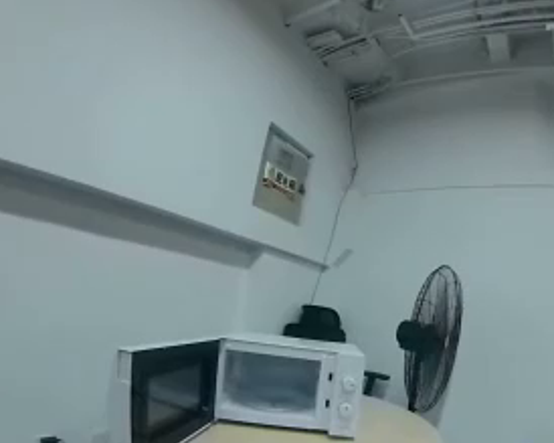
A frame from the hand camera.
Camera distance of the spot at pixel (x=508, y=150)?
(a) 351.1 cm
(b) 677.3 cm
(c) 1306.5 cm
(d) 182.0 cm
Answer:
(d) 182.0 cm
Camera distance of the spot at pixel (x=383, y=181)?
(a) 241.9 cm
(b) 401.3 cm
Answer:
(a) 241.9 cm
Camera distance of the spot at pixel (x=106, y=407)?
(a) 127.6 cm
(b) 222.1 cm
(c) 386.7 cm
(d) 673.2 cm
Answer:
(a) 127.6 cm
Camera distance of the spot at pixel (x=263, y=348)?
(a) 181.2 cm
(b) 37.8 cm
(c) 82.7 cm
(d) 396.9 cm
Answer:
(c) 82.7 cm
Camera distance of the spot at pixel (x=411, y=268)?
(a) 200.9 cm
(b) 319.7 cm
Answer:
(a) 200.9 cm
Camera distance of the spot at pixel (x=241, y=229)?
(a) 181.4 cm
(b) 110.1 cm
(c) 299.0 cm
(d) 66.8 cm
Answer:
(a) 181.4 cm
